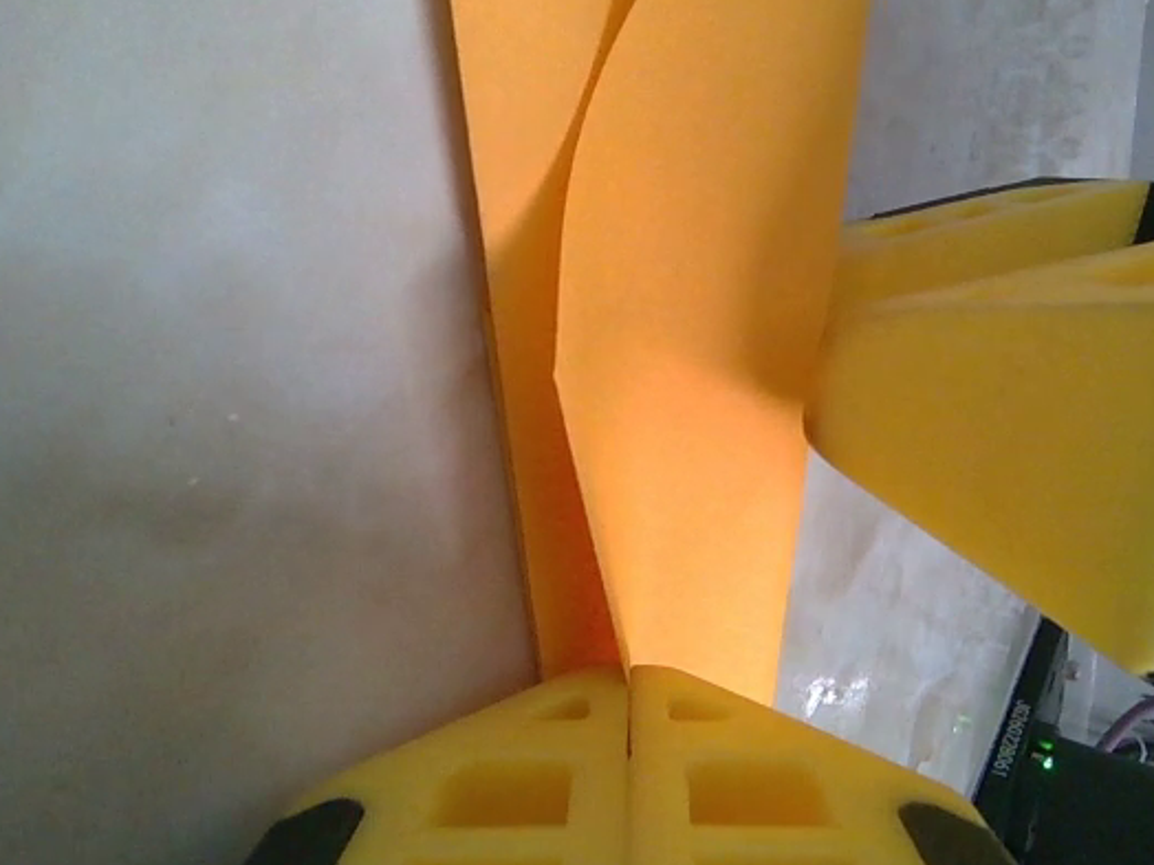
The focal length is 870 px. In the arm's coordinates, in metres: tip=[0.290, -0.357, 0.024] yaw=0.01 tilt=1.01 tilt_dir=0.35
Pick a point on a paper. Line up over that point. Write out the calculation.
Paper: pixel (692, 256)
Where the gripper would land: (566, 688)
Error right in the image ≈ 0.007 m
Error up in the image ≈ 0.048 m
Image right, in the arm's axes = (cos(yaw), sin(yaw)) = (cos(0.01), sin(0.01)) = (1.000, 0.010)
Image up, in the arm's axes = (-sin(yaw), cos(yaw)) = (-0.010, 1.000)
Move = error right · image right + error up · image up = 0.007 · (1.000, 0.010) + 0.048 · (-0.010, 1.000) = (0.007, 0.048) m
New position = tip + move = (0.290, -0.357) + (0.007, 0.048) = (0.297, -0.309) m
Length of the move = √(0.007² + 0.048²) = 0.049 m
Lined up already (within 0.02 m)? 0.049 ≥ 0.02, so no
